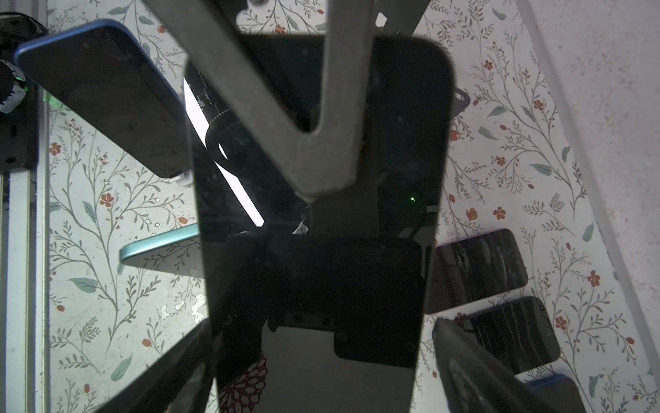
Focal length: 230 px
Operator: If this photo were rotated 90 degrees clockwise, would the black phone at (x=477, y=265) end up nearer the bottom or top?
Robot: Bottom.
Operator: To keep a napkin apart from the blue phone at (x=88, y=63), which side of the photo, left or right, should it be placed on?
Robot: Right.
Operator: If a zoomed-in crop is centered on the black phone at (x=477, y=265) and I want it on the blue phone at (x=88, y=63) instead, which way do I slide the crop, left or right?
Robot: Left.
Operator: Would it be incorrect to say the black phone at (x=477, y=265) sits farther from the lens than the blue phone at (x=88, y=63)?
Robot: No.
